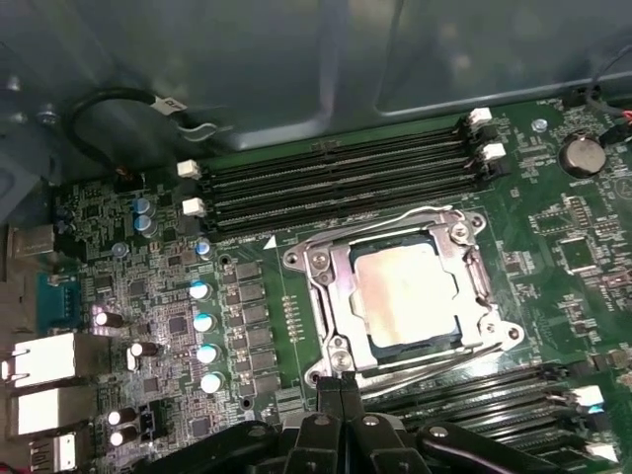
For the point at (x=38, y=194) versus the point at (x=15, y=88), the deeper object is the point at (x=38, y=194).
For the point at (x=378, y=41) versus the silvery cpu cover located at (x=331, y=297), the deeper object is the silvery cpu cover located at (x=331, y=297).
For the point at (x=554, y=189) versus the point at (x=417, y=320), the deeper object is the point at (x=554, y=189).
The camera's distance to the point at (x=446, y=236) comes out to 18.8 centimeters.
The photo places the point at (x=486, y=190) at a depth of 20.3 centimeters.
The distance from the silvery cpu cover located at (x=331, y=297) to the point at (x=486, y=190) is 9.9 centimeters.
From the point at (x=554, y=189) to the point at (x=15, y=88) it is 24.1 centimeters.
